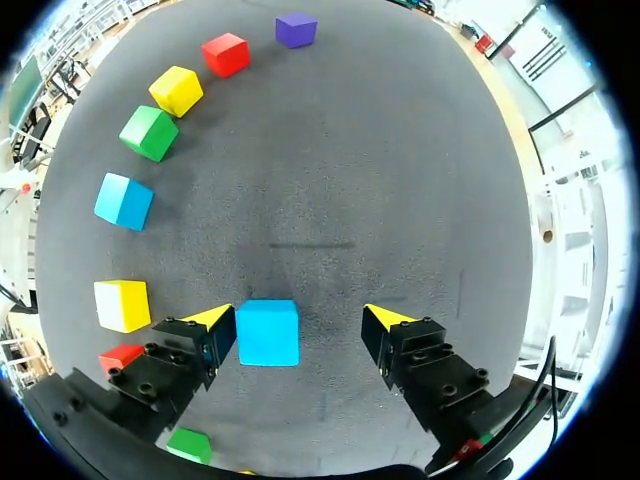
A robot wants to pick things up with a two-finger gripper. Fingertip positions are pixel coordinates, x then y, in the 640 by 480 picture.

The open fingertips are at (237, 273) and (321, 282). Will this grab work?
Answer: No

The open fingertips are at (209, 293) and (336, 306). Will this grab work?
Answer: Yes

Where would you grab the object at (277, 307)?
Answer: [[227, 323], [316, 326]]

